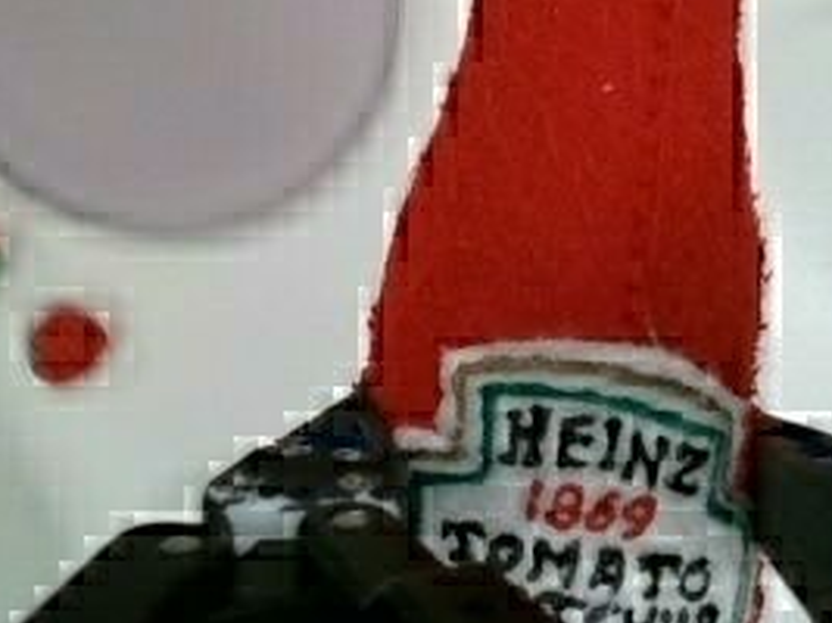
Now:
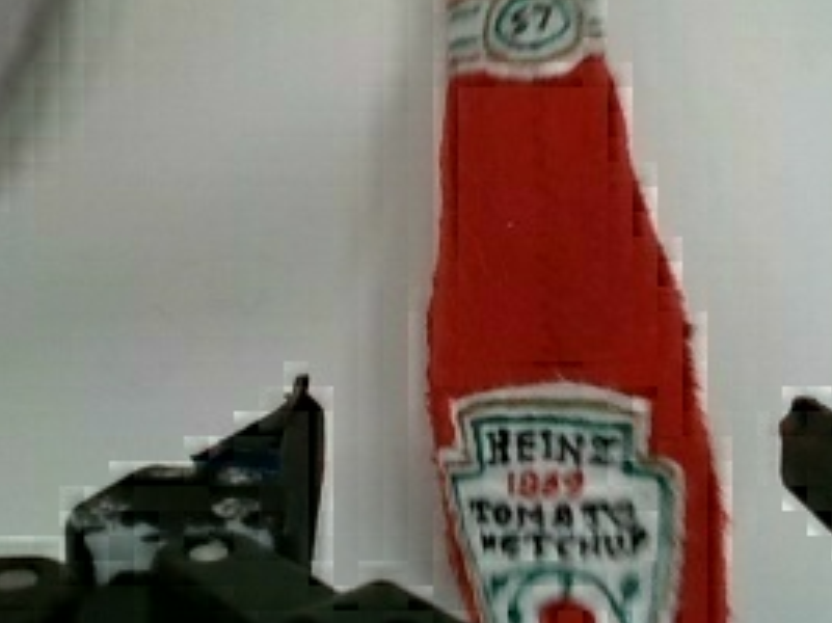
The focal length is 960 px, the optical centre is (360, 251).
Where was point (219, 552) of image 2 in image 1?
on the gripper
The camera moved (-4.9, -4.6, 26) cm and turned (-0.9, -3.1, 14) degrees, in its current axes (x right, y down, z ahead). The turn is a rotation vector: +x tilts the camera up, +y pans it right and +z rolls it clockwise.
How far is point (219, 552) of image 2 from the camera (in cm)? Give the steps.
In image 1: it moves with the camera, so can't triangulate
Estimated depth ≈ 10.1 cm
